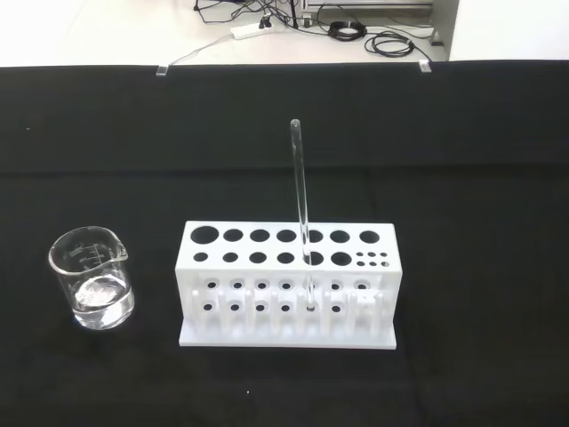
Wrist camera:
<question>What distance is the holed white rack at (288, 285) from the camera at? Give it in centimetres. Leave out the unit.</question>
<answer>57.9</answer>
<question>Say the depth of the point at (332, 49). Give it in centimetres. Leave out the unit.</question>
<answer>261.7</answer>
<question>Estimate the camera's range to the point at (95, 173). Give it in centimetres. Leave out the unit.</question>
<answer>80.3</answer>
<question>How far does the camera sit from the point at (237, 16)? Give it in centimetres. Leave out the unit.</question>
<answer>287.5</answer>
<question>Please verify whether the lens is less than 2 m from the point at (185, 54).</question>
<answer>nope</answer>
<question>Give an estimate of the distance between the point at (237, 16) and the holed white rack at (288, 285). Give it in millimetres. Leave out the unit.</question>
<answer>2567</answer>
